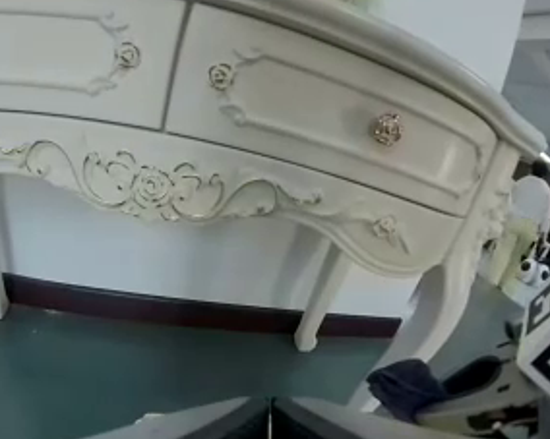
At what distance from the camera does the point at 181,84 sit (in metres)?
0.248

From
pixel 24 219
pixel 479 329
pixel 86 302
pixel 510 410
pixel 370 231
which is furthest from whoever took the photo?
pixel 479 329

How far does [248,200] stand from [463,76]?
0.842 ft

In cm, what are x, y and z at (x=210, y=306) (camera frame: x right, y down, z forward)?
(-19.6, 26.3, 84.1)

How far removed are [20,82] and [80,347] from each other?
2.333ft

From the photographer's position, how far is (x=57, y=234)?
0.667m

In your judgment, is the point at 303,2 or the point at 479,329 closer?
the point at 303,2

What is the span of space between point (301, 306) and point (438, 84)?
806mm

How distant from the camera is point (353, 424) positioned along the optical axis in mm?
74

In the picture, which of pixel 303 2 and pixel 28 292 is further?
pixel 28 292

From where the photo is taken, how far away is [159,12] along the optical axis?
0.219 metres

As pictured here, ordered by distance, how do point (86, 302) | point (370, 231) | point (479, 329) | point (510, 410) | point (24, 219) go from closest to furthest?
point (510, 410) < point (370, 231) < point (24, 219) < point (86, 302) < point (479, 329)

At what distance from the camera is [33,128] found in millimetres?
216

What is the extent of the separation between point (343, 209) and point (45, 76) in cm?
31.7

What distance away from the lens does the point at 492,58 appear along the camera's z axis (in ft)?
2.494

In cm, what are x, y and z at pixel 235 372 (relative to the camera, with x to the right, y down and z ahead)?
(-11.1, 43.2, 75.2)

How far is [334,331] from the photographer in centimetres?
99.5

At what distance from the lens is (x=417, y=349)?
448 millimetres

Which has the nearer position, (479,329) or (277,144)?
(277,144)

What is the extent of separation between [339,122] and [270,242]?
57.9 centimetres

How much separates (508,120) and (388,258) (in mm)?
231

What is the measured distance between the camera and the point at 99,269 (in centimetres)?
73.0

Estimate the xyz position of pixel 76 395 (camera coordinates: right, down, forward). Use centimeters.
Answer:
(-46.6, 40.4, 52.5)
